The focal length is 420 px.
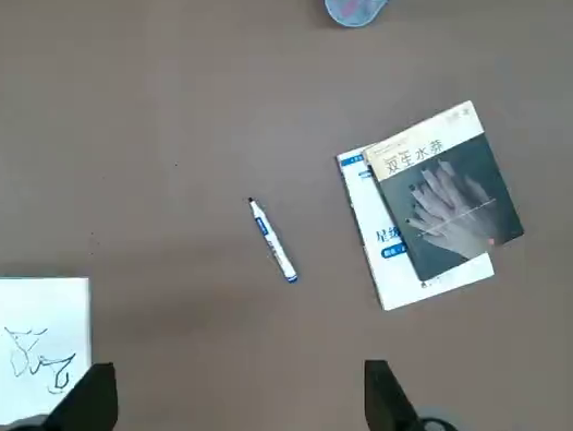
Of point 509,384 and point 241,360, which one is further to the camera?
point 509,384

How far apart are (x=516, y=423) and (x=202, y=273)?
1.764 ft

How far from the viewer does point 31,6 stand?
0.56 m

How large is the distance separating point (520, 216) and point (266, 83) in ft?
1.40

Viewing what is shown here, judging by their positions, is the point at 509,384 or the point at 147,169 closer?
the point at 147,169

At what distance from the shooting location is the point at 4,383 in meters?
0.58

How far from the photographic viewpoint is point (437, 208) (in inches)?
23.95

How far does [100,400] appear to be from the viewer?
12.6 centimetres

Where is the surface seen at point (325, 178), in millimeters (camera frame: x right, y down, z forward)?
(55, -54, 616)

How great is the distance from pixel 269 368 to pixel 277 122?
1.181ft

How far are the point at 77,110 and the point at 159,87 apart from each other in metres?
0.12

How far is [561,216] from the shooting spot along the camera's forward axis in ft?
2.14

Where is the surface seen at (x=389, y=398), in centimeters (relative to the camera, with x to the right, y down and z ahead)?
(2.7, 4.8, 11.1)

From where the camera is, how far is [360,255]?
2.057 feet

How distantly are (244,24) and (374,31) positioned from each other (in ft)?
0.61

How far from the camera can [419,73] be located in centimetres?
62.0

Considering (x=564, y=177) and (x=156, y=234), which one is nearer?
(x=156, y=234)

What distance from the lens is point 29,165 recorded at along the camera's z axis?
0.58 meters

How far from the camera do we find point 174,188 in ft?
1.96

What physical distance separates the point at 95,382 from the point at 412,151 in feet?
1.79

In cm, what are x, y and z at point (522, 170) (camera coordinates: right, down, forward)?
(35.1, -6.7, 64.2)
